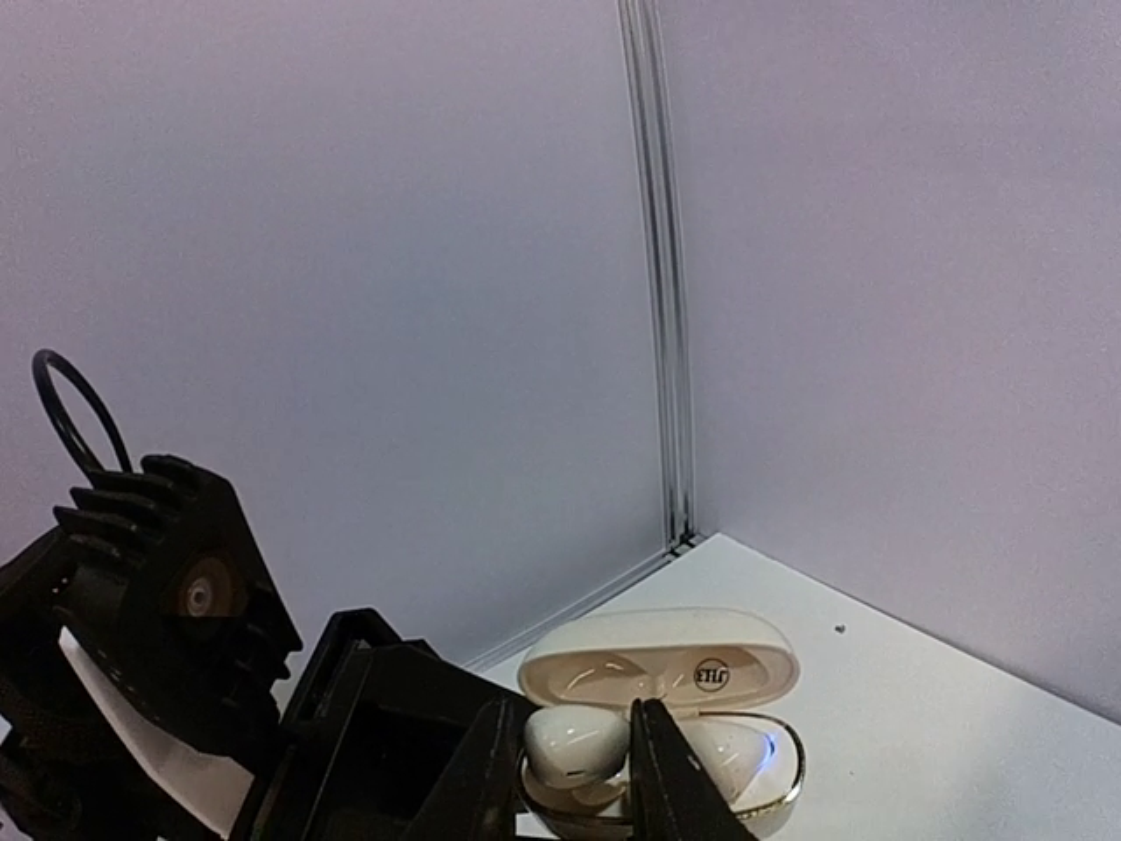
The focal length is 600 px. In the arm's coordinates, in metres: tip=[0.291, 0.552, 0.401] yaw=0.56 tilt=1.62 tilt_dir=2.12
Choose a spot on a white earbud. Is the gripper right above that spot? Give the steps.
White earbud: at (733, 752)
Where the gripper would land: (570, 727)
Gap right in the image ≈ 0.028 m
Gap up in the image ≈ 0.000 m
Image right, in the arm's axes = (cos(yaw), sin(yaw)) = (cos(0.56), sin(0.56)) = (0.847, 0.531)
Image up, in the arm's axes = (-sin(yaw), cos(yaw)) = (-0.531, 0.847)
Move = gap right * image right + gap up * image up = 0.028 * (0.847, 0.531) + 0.000 * (-0.531, 0.847) = (0.024, 0.015) m
New position = tip + move = (0.291, 0.552) + (0.024, 0.015) = (0.315, 0.567) m
Distance to move = sqrt(0.024^2 + 0.015^2) = 0.028 m
Lined up (within 0.02 m)? 0.028 >= 0.02, so no
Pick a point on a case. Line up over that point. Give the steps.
Case: at (713, 661)
Where the gripper would land: (570, 727)
Gap right in the image ≈ 0.027 m
Gap up in the image ≈ 0.015 m
Image right, in the arm's axes = (cos(yaw), sin(yaw)) = (cos(0.56), sin(0.56)) = (0.847, 0.531)
Image up, in the arm's axes = (-sin(yaw), cos(yaw)) = (-0.531, 0.847)
Move = gap right * image right + gap up * image up = 0.027 * (0.847, 0.531) + 0.015 * (-0.531, 0.847) = (0.015, 0.027) m
New position = tip + move = (0.291, 0.552) + (0.015, 0.027) = (0.306, 0.579) m
Distance to move = sqrt(0.015^2 + 0.027^2) = 0.031 m
Already lined up (within 0.02 m)? 0.031 >= 0.02, so no
